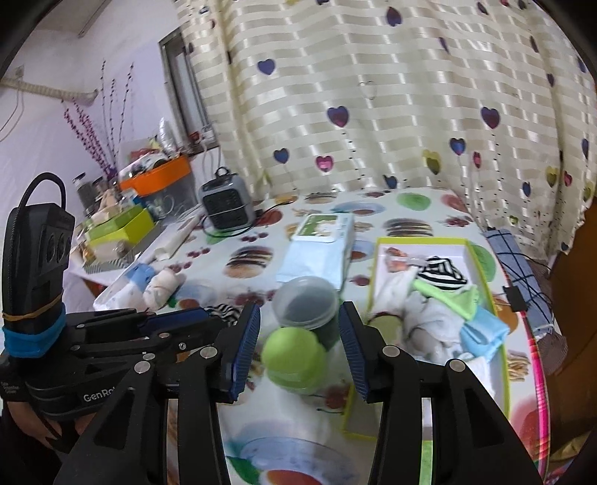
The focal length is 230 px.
What is the depth value of the surface at 337,285?
[1] 0.53 metres
[2] 0.28 metres
[3] 1.80 metres
[4] 0.97 metres
2

distance camera the surface at 382,129
[1] 0.51 metres
[2] 0.27 metres
1

what's the gap in depth from the surface at 482,274 to the surface at 310,59
[1] 0.37 metres
[2] 0.15 metres
[3] 0.24 metres
3

Let me know the depth of the surface at 394,178.
[1] 0.28 metres
[2] 0.07 metres
[3] 0.14 metres
[4] 0.58 metres
4

how far behind the surface at 358,190, depth-wise, is the surface at 120,194?
[1] 0.30 metres
[2] 0.15 metres
2

